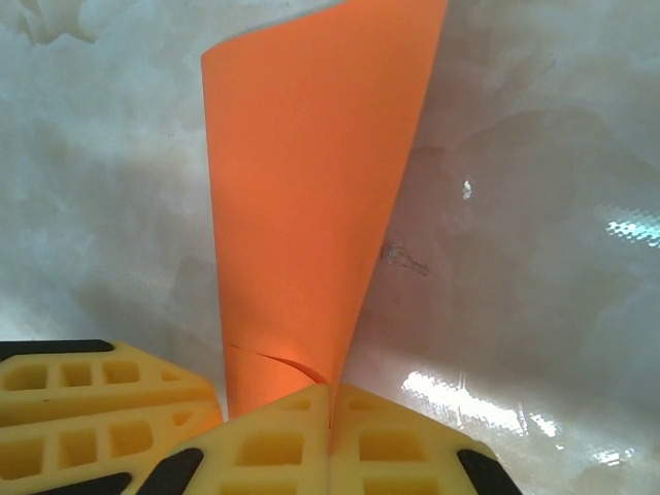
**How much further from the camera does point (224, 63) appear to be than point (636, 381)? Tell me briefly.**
Something like 3.1 cm.

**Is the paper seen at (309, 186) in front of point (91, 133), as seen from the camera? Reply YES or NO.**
YES

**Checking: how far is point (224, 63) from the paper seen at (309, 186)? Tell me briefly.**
It's about 4.9 cm.

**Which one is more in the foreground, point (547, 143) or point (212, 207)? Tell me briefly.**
Closer: point (547, 143)

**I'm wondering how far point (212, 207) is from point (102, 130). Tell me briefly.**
Approximately 5.9 cm.

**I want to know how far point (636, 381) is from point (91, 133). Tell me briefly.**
It comes to 19.3 cm.

